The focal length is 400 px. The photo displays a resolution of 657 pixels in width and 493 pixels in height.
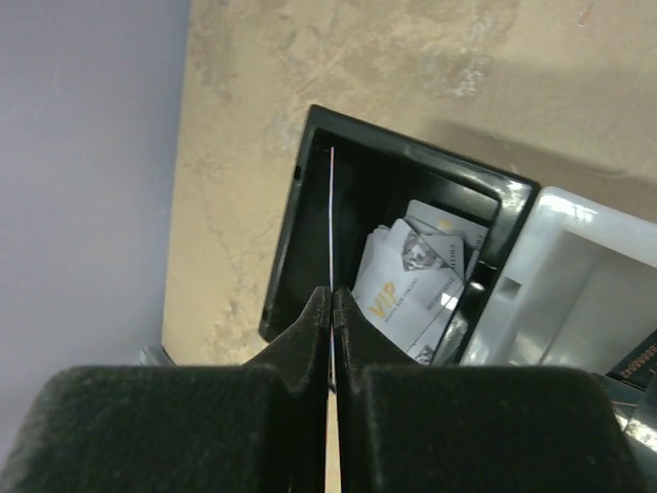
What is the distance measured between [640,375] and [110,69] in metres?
0.542

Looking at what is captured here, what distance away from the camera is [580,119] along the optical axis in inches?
7.25

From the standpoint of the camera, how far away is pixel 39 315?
0.516 metres

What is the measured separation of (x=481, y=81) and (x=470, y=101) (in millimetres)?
11

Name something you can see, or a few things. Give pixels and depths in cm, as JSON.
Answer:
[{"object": "thin pale card", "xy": [331, 205], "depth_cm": 22.8}, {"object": "bin", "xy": [421, 149], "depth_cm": 15.6}]

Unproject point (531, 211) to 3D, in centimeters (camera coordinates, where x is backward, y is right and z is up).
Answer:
(-12.9, 6.3, 1.3)

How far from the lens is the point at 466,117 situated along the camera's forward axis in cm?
22.5

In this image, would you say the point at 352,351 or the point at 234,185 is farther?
the point at 234,185

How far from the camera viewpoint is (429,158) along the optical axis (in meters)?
0.154

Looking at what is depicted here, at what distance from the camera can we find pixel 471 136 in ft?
0.731

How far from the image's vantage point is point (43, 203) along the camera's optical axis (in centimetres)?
46.7

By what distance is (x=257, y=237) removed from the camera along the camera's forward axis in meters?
0.389

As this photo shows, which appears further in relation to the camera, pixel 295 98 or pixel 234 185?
pixel 234 185

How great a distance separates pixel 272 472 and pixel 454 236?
189 mm

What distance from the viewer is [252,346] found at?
16.22 inches

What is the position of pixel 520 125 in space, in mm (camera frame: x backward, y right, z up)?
(-203, 94, 64)

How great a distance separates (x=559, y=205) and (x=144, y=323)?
2.052 feet
